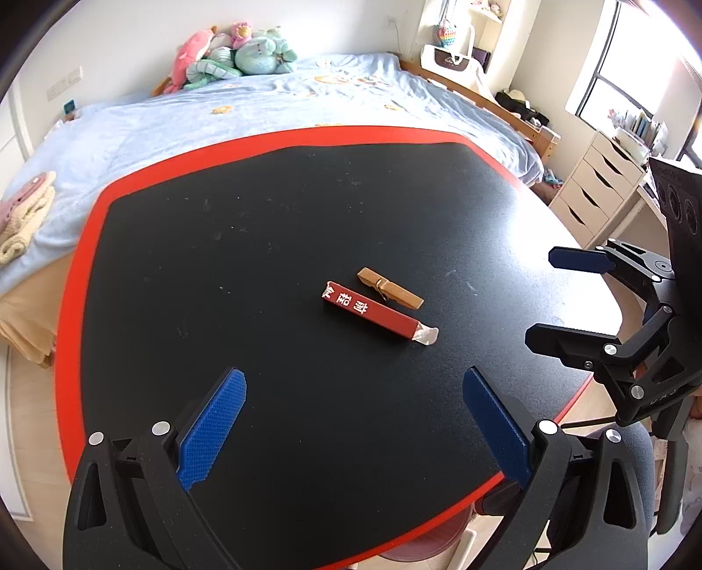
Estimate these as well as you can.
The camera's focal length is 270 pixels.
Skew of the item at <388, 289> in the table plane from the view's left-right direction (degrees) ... 38°
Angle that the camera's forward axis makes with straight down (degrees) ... 35°
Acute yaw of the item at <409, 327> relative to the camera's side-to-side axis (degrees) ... 21°
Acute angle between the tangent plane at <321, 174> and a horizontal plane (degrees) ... 0°
